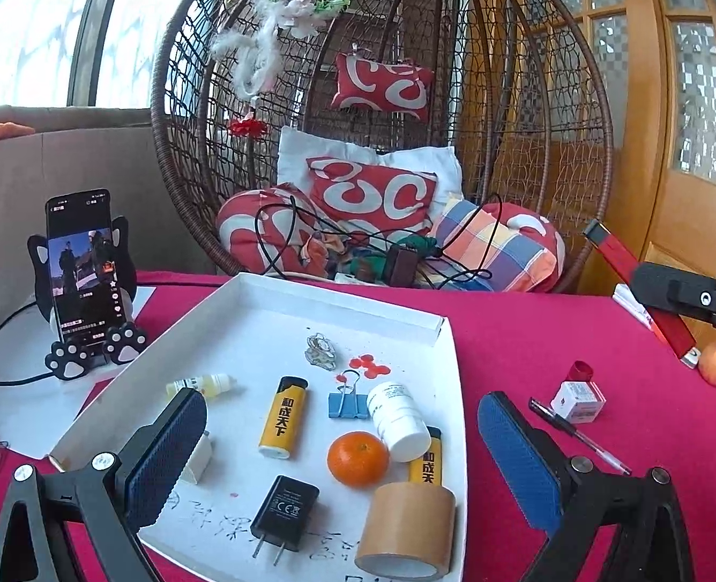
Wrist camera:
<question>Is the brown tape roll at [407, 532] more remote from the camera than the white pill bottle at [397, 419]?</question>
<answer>nope</answer>
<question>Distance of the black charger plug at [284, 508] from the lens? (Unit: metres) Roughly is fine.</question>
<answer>From the lens, the black charger plug at [284, 508] is about 0.16 m away.</answer>
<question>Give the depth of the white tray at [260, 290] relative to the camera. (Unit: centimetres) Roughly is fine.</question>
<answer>The estimated depth of the white tray at [260, 290] from the camera is 38 cm.</answer>
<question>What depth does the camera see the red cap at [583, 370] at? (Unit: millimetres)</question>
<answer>From the lens, the red cap at [583, 370] is about 304 mm away.</answer>
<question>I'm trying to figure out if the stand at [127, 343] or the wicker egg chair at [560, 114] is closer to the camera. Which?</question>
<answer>Between the stand at [127, 343] and the wicker egg chair at [560, 114], the lens is nearest to the stand.</answer>
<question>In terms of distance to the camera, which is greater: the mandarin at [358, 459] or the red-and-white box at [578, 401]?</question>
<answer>Depth comparison of the mandarin at [358, 459] and the red-and-white box at [578, 401]: the farther is the red-and-white box.</answer>
